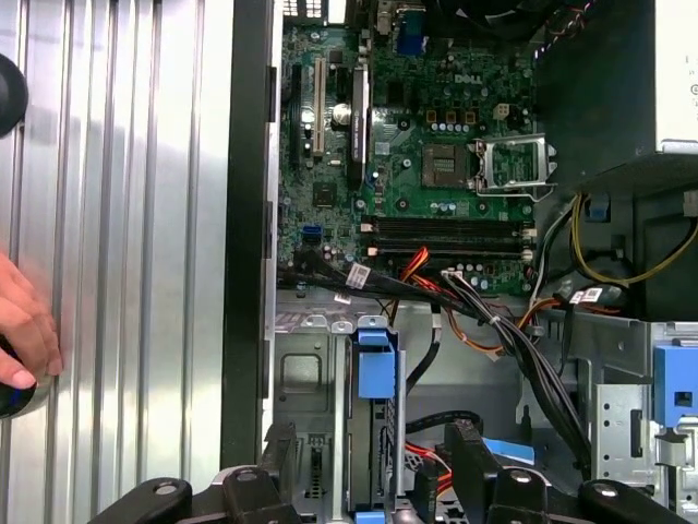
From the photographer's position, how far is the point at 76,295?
0.392 metres

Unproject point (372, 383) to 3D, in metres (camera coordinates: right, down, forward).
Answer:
(0.015, 0.067, 0.250)

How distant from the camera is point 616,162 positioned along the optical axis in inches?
11.94

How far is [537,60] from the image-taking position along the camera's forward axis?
0.409 meters

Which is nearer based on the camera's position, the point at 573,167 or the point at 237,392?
the point at 237,392

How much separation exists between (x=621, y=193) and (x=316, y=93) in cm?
29.1

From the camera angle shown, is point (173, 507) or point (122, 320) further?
point (122, 320)

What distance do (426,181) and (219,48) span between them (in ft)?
0.767

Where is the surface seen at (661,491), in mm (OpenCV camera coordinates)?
(188, 135, 257)

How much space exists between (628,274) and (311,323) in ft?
1.096

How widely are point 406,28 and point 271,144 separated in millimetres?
220

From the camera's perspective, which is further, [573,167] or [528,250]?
[528,250]

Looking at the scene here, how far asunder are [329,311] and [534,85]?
0.289 metres

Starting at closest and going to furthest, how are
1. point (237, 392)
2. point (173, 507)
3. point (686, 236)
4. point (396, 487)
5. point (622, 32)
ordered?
point (173, 507)
point (237, 392)
point (396, 487)
point (622, 32)
point (686, 236)

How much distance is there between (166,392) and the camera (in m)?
0.394

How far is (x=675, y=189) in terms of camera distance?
0.361 meters

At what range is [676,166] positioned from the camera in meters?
0.297

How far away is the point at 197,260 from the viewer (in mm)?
399

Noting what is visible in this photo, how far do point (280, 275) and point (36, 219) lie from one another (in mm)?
238

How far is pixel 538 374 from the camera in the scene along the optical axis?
0.998 ft

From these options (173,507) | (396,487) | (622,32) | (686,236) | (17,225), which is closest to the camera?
(173,507)

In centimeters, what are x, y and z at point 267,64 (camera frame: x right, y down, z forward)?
(-4.3, -11.0, 23.6)

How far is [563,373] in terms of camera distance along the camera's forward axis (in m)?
0.345
